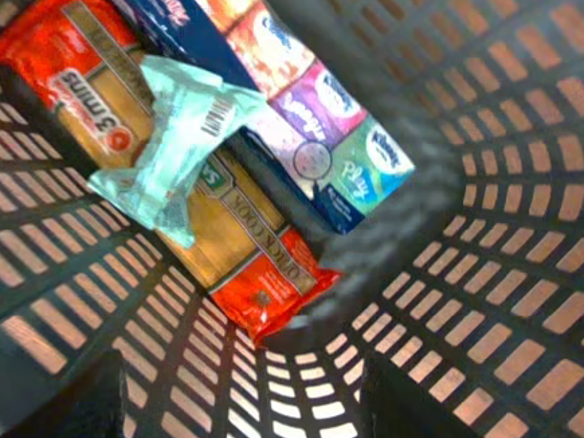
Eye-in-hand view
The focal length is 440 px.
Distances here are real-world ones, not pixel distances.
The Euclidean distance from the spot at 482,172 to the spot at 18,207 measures 32.9 centimeters.
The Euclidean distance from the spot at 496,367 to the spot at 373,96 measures 22.7 centimeters.
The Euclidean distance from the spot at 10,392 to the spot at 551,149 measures 31.1 centimeters.
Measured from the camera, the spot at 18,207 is 19.5 centimeters away.
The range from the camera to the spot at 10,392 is 12.1 centimeters.
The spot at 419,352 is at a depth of 28.2 centimeters.
